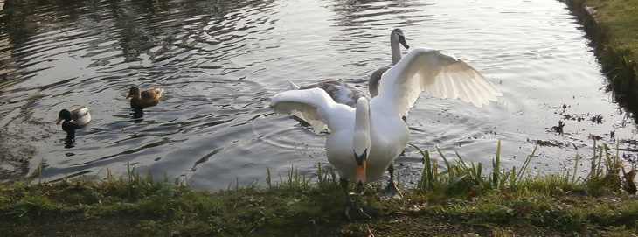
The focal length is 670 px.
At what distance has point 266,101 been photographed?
431 inches

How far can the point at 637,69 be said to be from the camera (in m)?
9.87

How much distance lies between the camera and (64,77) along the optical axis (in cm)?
1286

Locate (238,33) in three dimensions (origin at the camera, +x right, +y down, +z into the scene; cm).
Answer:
(-197, -206, 1622)

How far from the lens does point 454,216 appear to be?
5137mm

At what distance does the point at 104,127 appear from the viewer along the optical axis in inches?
404

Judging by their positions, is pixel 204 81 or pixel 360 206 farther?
pixel 204 81

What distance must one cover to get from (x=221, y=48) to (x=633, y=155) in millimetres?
9167

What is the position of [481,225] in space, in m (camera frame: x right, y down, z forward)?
(1.22, 0.80, 5.00)

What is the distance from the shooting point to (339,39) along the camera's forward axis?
14891 millimetres

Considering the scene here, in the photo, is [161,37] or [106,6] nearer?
[161,37]

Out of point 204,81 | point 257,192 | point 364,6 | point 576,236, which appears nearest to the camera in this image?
point 576,236

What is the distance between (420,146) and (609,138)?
2.37m

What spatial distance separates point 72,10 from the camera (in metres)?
20.9

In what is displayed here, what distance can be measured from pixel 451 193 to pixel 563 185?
1044 millimetres

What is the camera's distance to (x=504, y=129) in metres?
9.01

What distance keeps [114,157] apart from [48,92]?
3.99m

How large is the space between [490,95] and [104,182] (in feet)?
12.6

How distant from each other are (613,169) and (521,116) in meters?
3.40

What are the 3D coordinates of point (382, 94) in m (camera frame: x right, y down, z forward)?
(0.60, -0.22, 6.30)

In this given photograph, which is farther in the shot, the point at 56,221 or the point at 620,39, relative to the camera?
the point at 620,39

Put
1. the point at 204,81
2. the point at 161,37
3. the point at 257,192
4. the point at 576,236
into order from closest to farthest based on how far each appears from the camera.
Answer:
the point at 576,236 → the point at 257,192 → the point at 204,81 → the point at 161,37

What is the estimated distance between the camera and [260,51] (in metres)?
14.4
